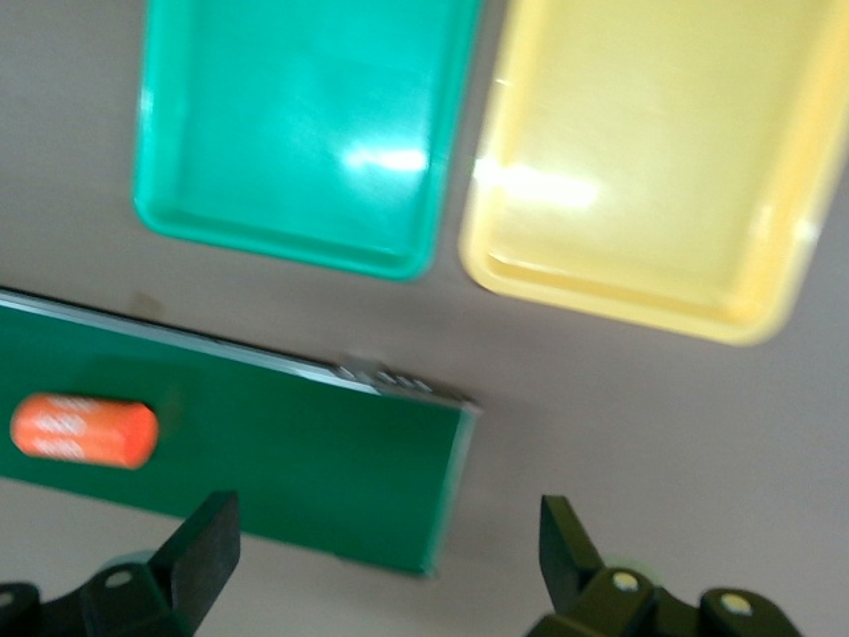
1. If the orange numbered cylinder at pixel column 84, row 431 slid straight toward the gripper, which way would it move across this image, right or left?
Right
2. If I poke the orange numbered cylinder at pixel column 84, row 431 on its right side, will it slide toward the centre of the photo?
No
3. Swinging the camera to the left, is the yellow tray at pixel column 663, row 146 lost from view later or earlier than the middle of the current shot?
Earlier
